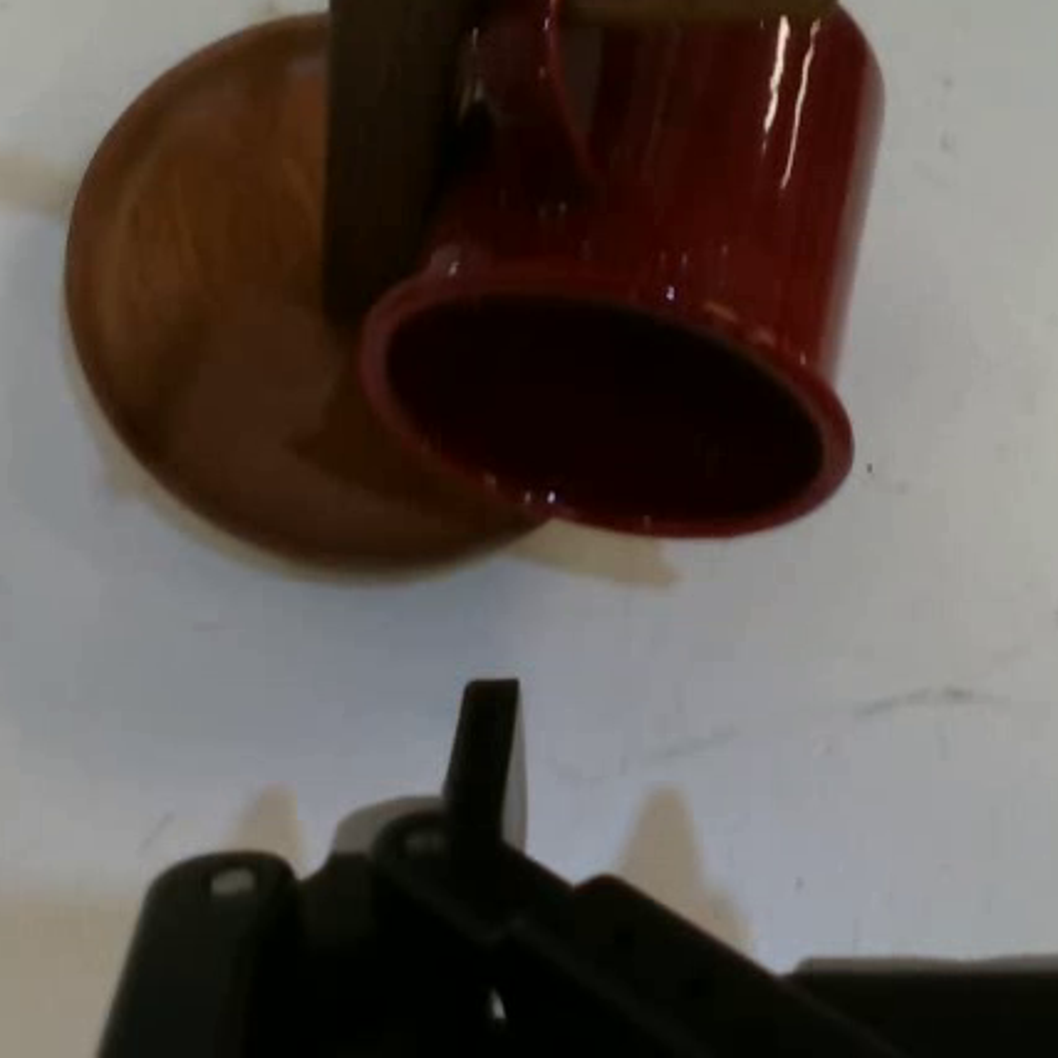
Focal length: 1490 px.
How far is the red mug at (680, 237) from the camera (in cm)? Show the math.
Physical size ≈ 7.6 cm
Edges: (465, 163), (849, 296)
Apparent size = √((849 - 465)² + (296 - 163)²) = 406 px
Depth = focal length · physical size / apparent size = 1490 · 7.6 / 406 = 27.9 cm
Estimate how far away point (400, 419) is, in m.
0.315
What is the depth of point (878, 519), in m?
0.393
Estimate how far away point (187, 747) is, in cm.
34.8
